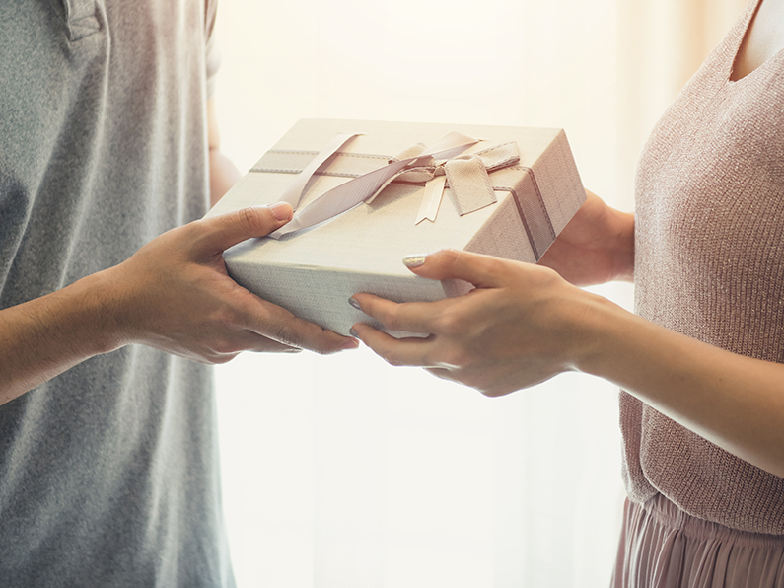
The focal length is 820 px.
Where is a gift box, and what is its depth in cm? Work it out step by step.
Location: (396, 208)
Endpoints: (226, 251), (578, 173)
Apparent size = sqrt((578 - 226)**2 + (251 - 173)**2) = 361 px
Real size ~ 23.9 cm
Depth = focal length * real size / apparent size = 820 * 23.9 / 361 = 54.3 cm
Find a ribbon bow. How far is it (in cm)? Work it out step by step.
Location: (405, 169)
Endpoints: (279, 199), (516, 159)
Apparent size = sqrt((516 - 279)**2 + (199 - 159)**2) = 240 px
Real size ~ 16.0 cm
Depth = focal length * real size / apparent size = 820 * 16.0 / 240 = 54.7 cm
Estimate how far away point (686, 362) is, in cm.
48.2
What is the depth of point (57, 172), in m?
0.668
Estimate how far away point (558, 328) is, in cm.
49.8
